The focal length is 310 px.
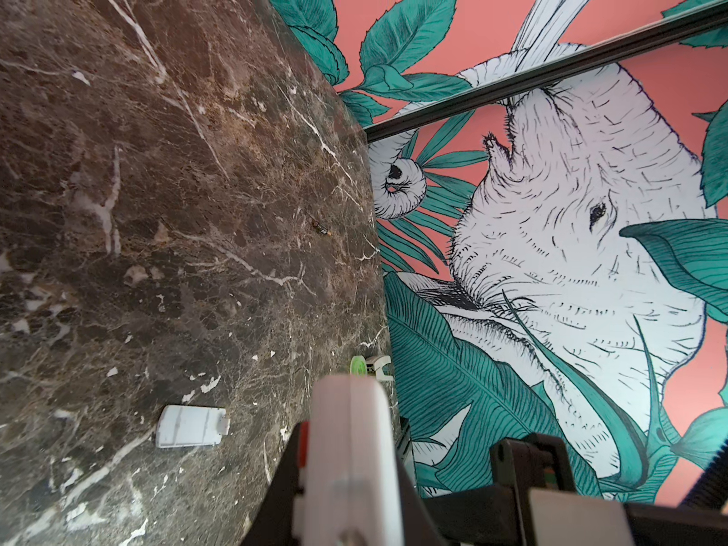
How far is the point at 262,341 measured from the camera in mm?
316

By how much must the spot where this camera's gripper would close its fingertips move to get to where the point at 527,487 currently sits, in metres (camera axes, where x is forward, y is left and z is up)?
(0.051, -0.081, -0.041)

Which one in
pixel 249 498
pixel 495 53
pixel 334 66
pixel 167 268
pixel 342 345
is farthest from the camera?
pixel 495 53

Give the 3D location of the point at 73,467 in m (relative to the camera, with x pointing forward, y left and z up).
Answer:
(0.156, 0.158, -0.099)

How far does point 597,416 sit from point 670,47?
0.723 m

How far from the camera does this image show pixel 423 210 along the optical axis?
82.6 centimetres

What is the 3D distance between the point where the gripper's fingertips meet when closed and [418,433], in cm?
80.0

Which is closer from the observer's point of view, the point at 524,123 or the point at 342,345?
the point at 342,345

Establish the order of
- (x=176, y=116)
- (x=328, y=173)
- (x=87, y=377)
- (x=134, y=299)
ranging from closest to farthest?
(x=87, y=377) < (x=134, y=299) < (x=176, y=116) < (x=328, y=173)

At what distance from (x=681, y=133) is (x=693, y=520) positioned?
0.859 metres

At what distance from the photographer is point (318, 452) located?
0.062 m

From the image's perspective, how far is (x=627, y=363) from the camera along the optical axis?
67.2cm

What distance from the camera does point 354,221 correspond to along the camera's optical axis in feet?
2.064

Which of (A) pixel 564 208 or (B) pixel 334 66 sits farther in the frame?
(A) pixel 564 208

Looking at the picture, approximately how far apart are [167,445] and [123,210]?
0.507 ft

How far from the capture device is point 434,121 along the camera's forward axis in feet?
2.692

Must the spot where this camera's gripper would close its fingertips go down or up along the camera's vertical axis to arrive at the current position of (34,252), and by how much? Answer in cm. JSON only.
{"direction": "up", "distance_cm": 5.8}

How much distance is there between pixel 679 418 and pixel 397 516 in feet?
2.811

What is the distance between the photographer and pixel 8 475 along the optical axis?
0.133m

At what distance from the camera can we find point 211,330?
0.837ft

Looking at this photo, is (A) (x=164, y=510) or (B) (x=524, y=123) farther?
(B) (x=524, y=123)

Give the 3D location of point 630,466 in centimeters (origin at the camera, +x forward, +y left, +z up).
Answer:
(66.8, -52.6, -35.8)

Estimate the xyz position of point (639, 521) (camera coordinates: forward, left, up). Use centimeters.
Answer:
(8.0, -6.4, -5.5)

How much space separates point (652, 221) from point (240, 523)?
2.792ft

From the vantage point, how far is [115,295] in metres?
0.185

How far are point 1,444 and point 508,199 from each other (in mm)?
843

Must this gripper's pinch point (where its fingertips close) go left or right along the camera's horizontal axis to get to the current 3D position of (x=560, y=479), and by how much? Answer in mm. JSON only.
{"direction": "right", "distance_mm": 98}
